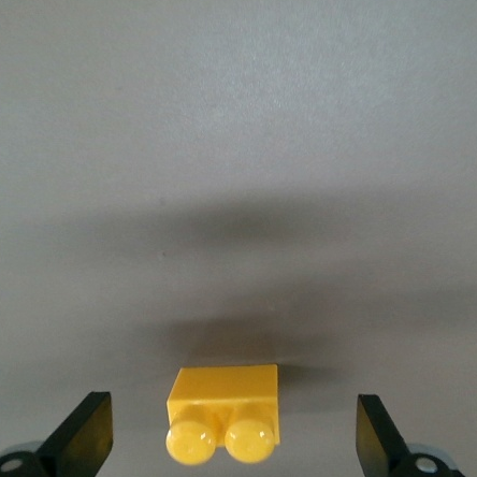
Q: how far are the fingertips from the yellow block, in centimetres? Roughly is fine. ~8 cm
